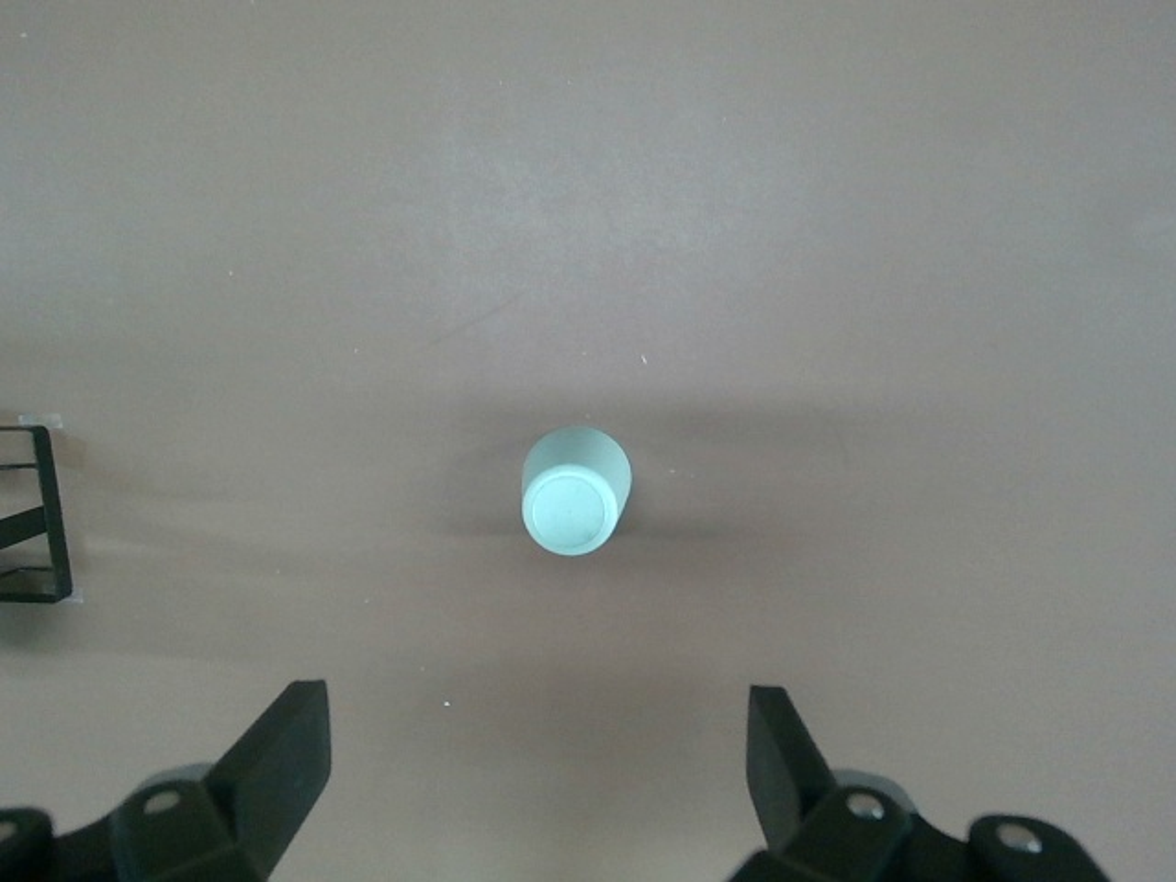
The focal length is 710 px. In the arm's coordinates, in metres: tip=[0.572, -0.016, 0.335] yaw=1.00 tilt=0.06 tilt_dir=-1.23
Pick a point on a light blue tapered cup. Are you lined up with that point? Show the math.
Light blue tapered cup: at (577, 476)
Spot straight below the gripper: (586, 474)
Error right in the image ≈ -0.004 m
Error up in the image ≈ -0.001 m
Image right, in the arm's axes = (cos(yaw), sin(yaw)) = (cos(1.00), sin(1.00)) = (0.540, 0.841)
Image up, in the arm's axes = (-sin(yaw), cos(yaw)) = (-0.841, 0.540)
Move = error right × image right + error up × image up = -0.004 × (0.540, 0.841) + (-0.001) × (-0.841, 0.540) = (-0.001, -0.004) m
New position = tip + move = (0.572, -0.016) + (-0.001, -0.004) = (0.571, -0.020) m
Length of the move = √((-0.001)² + (-0.004)²) = 0.004 m
Lined up (within 0.02 m)? 0.004 < 0.02, so yes
